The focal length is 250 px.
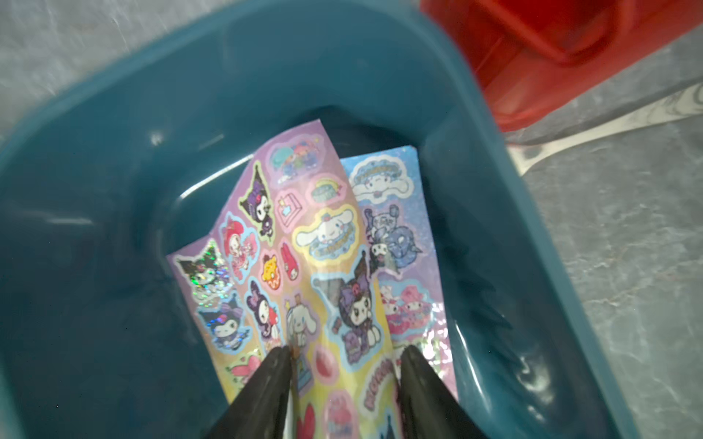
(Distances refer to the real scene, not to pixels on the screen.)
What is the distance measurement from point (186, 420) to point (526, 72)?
19.7 cm

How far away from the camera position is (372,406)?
0.073 metres

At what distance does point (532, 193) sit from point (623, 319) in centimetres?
7.8

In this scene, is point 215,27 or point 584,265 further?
point 584,265

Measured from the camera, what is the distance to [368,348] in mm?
77

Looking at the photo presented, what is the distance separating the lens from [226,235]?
0.122m

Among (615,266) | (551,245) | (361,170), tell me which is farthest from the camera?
(615,266)

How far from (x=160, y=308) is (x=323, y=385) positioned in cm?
10.1

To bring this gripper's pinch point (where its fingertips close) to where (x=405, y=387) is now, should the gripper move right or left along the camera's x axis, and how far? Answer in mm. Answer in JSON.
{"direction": "right", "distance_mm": 19}

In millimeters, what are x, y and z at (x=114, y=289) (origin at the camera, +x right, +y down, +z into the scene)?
(-102, 30, 109)

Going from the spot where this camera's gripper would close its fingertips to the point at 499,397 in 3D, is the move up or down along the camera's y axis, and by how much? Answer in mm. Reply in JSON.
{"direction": "down", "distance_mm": 29}

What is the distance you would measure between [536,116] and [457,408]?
12.7 cm

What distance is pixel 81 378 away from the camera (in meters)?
0.088

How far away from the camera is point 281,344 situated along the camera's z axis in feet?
0.334

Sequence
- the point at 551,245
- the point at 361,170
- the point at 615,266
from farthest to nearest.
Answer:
the point at 615,266 → the point at 361,170 → the point at 551,245

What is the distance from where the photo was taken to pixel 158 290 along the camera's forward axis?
128 millimetres

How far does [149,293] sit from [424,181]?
0.144m

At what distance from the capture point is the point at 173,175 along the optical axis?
12.2cm

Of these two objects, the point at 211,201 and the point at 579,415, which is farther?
the point at 211,201

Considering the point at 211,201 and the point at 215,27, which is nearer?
the point at 215,27

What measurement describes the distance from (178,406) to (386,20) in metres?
0.171

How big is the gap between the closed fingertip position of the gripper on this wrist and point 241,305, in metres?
0.064

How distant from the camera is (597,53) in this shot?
65mm

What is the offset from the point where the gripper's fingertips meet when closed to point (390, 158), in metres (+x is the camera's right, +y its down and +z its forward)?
(0.019, -0.074, 0.008)

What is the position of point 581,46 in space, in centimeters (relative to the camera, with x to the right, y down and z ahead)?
(6.5, -4.4, 6.7)

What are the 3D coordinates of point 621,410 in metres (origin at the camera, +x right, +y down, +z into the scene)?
(0.075, 0.048, 0.066)

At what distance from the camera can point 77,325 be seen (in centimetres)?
9.2
